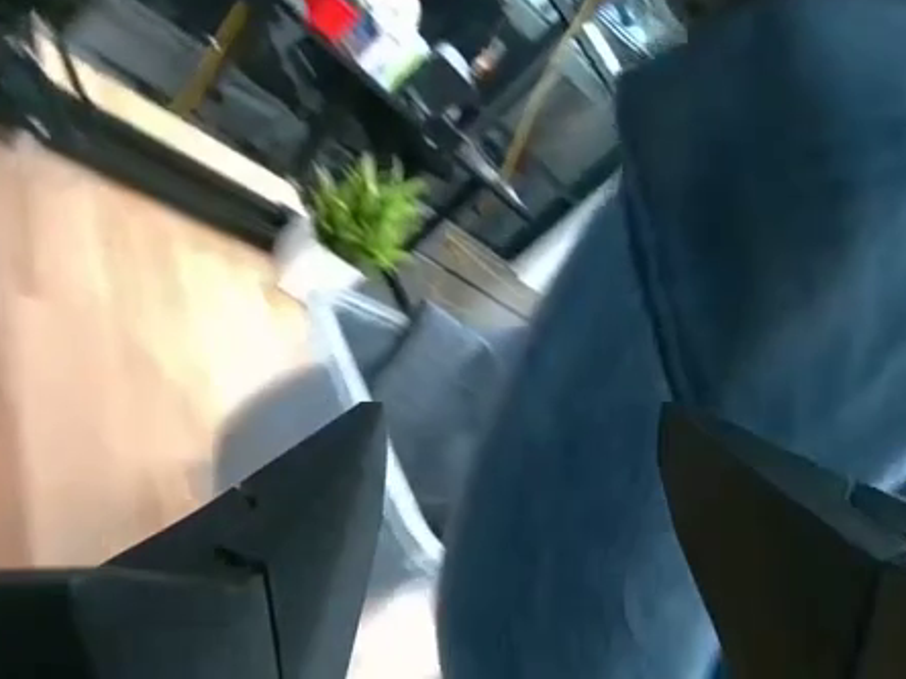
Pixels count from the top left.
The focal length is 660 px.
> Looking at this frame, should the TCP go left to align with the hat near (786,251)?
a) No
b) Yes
a) No
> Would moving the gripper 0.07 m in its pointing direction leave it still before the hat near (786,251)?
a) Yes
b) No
b) No
